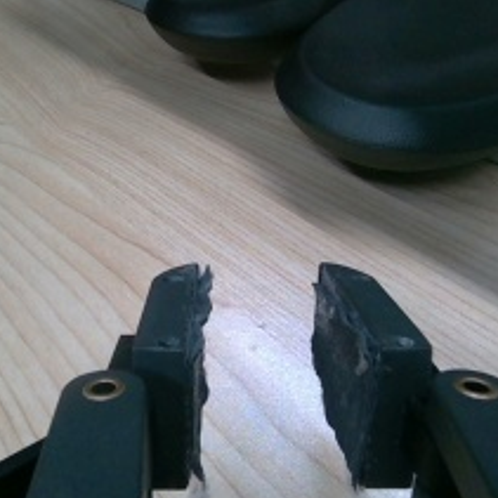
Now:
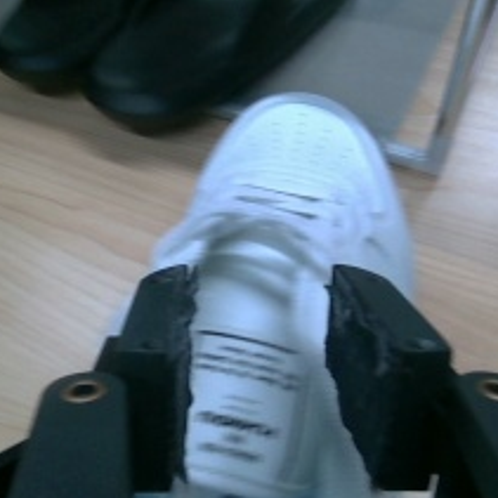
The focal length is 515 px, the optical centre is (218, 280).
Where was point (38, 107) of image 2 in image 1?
[200, 101]
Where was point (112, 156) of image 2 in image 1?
[302, 212]
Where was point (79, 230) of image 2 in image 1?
[218, 350]
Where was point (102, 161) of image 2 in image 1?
[284, 218]
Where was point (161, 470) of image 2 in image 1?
on the gripper
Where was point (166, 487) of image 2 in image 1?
on the gripper
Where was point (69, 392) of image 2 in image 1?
on the gripper
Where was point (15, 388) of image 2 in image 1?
out of view
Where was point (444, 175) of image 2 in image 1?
out of view
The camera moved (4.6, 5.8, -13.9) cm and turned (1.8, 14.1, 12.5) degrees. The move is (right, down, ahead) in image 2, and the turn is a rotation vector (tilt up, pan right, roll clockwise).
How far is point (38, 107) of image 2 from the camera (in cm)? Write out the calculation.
Match in image 1: (200, 101)
Lens distortion: small
Without the rotation = (200, 101) rotated by (-1.8, -14.1, -12.5) degrees = (32, 133)
Parallax in y = 133 - 107 = 26 px
Pixels from centre = 133 - 280 = -147 px
Depth = (focal length · move down - pixels from centre · move ahead) / parallax = (515 · 5.8 - (-147) · (-13.9)) / 26 = (2987 - 2043.3) / 26 = 943.7 / 26 = 36.3 cm
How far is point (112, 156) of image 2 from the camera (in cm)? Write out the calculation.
Match in image 1: (302, 212)
Lens distortion: small
Without the rotation = (302, 212) rotated by (-1.8, -14.1, -12.5) degrees = (161, 226)
Parallax in y = 226 - 156 = 70 px
Pixels from centre = 226 - 280 = -54 px
Depth = (focal length · move down - pixels from centre · move ahead) / parallax = (515 · 5.8 - (-54) · (-13.9)) / 70 = (2987 - 750.6) / 70 = 2236.4 / 70 = 31.9 cm
